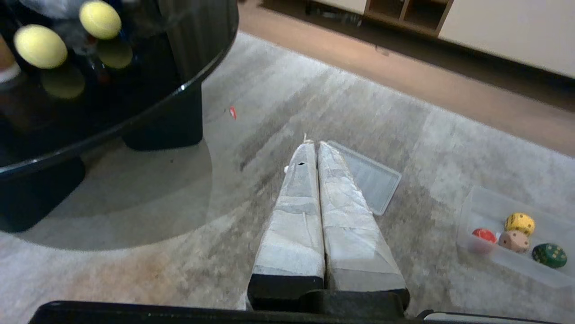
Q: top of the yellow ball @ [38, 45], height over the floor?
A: 0.491 metres
